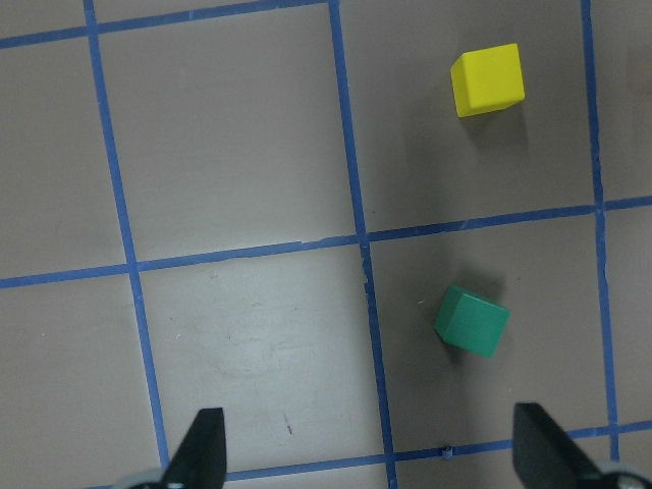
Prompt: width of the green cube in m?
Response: 0.062

